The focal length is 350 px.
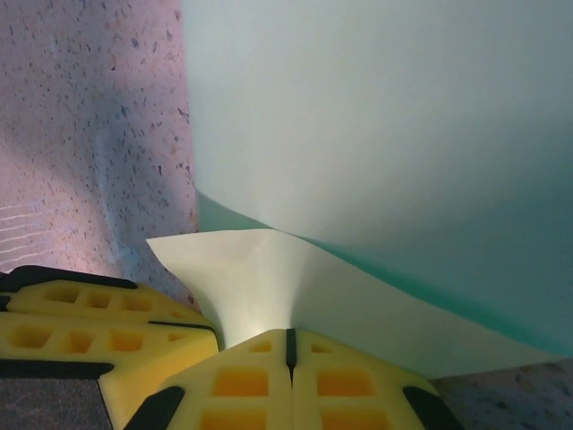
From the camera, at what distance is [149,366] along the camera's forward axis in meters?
0.094

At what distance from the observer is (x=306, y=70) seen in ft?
0.239

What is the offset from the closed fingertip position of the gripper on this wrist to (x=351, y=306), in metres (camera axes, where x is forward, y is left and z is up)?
(-0.014, -0.013, 0.015)

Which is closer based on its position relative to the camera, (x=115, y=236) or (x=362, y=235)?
(x=362, y=235)

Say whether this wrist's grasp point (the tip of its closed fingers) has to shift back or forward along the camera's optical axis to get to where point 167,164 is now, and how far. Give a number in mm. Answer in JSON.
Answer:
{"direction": "forward", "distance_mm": 25}

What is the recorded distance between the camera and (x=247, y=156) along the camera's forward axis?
3.58 inches

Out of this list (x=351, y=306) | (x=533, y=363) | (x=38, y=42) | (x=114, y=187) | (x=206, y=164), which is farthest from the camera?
(x=38, y=42)

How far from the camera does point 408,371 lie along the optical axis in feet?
0.224

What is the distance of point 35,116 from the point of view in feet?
0.679

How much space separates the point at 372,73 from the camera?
0.208 feet

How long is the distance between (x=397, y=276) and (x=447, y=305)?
1.0cm

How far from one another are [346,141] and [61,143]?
0.180 metres

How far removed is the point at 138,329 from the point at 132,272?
6.2cm

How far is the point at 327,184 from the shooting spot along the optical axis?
0.249 ft

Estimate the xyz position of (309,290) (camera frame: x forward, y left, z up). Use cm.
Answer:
(8.6, -0.5, -1.8)

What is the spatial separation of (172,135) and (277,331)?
0.229 feet

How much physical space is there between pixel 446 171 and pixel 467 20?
23 millimetres

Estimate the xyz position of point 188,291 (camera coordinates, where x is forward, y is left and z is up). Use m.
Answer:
(0.129, 0.037, -0.027)

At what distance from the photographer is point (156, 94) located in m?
0.113

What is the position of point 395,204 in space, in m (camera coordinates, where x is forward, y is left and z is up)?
(0.067, -0.020, 0.003)

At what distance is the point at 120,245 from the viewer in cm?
16.4

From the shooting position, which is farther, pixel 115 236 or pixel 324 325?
pixel 115 236

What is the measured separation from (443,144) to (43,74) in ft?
0.679

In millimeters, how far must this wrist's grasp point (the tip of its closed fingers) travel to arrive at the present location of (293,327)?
6

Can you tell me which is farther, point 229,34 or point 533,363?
point 229,34

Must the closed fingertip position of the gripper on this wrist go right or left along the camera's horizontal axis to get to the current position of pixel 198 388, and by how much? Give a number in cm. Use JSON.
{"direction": "left", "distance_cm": 1.7}

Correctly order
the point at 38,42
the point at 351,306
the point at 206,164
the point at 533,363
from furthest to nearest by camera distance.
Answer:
1. the point at 38,42
2. the point at 206,164
3. the point at 351,306
4. the point at 533,363
